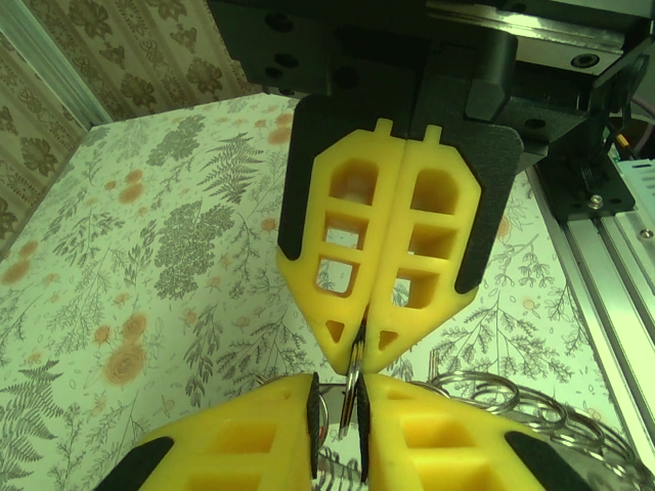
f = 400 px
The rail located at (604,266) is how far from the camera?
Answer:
Its depth is about 0.354 meters.
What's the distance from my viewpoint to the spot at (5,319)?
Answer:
0.486 meters.
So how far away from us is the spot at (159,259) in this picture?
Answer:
The spot at (159,259) sits about 0.489 meters away.
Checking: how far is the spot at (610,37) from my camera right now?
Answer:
Estimated at 0.091 meters.
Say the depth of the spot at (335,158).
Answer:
Roughly 0.092 meters.
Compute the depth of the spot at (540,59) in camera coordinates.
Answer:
That's 0.097 meters.
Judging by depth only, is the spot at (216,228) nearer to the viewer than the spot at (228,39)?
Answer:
Nope.
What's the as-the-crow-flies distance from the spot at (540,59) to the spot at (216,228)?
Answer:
0.447 meters or so.
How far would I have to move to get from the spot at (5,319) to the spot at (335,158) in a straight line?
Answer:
They're about 0.573 meters apart.
